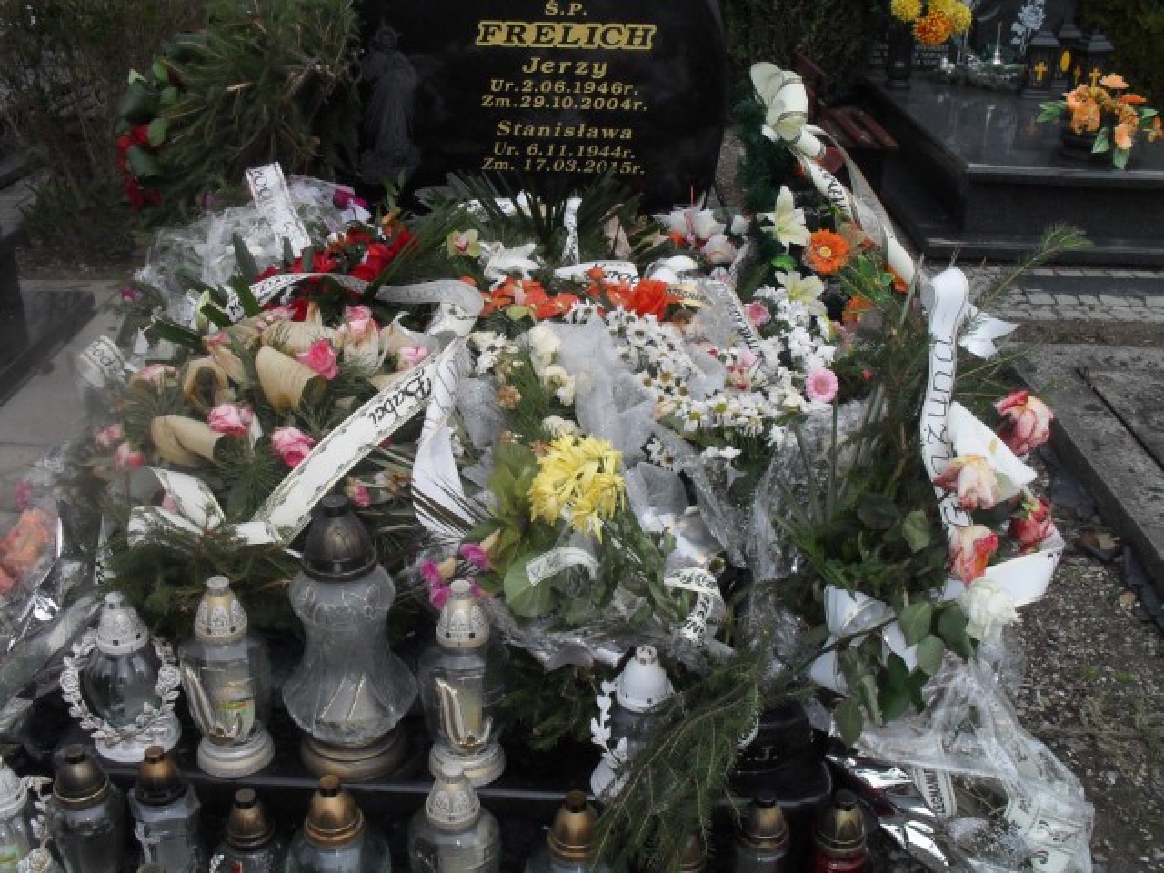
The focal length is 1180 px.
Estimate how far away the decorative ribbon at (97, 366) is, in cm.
183.0
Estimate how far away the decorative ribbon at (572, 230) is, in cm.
235.0
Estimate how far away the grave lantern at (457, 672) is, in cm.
152.0
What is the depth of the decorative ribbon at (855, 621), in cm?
147.0
